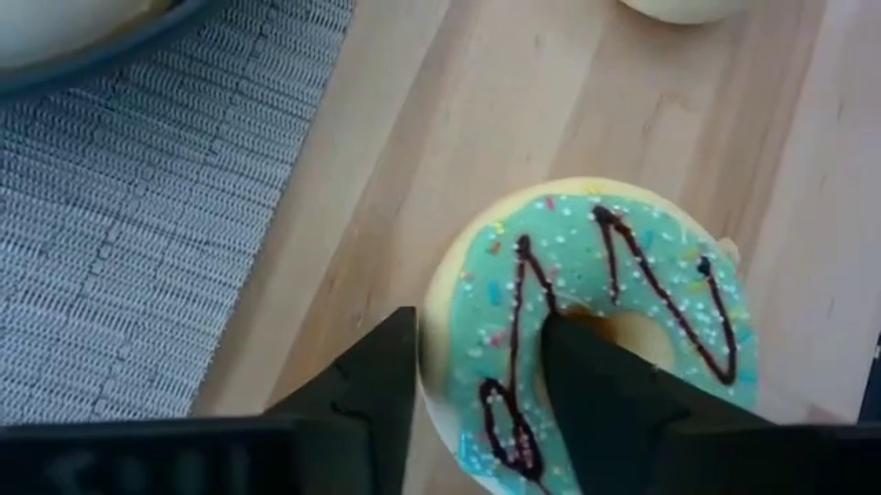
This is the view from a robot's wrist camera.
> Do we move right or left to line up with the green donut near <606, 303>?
right
